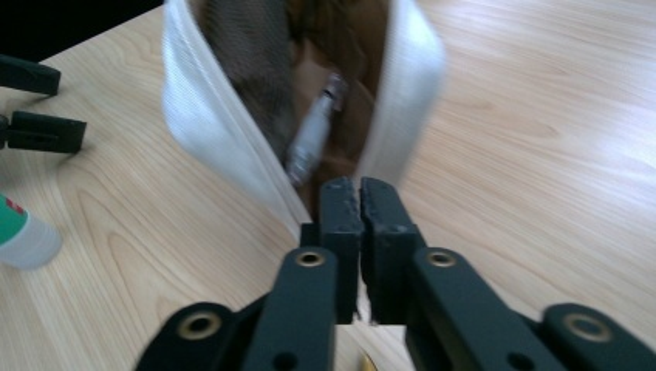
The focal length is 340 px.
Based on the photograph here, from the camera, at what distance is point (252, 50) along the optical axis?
15.6cm

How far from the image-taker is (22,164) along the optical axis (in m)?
0.24

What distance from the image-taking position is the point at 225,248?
0.590 ft

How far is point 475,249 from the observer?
0.16m

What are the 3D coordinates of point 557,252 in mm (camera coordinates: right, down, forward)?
(109, 32, 158)

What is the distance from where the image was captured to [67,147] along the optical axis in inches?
9.09

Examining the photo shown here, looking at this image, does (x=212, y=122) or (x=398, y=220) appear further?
(x=212, y=122)

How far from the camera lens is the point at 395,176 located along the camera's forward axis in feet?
0.37

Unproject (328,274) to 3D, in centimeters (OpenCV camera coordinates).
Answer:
(0.0, 1.7, 6.5)

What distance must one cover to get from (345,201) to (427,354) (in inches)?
1.55

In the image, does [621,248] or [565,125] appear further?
[565,125]

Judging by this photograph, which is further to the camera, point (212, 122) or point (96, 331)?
point (96, 331)

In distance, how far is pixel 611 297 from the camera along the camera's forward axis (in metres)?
0.14

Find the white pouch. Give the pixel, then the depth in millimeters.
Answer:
[232,139], 111 millimeters

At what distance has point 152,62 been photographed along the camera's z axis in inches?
12.20

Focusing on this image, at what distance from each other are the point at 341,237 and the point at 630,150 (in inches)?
8.10

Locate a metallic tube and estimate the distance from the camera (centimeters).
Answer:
[310, 142], 14.0 centimeters

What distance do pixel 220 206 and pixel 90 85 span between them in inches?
8.14

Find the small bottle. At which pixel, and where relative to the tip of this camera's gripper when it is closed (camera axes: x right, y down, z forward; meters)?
(23,232), offset (-0.166, 0.018, 0.061)

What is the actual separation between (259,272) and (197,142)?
0.275 feet
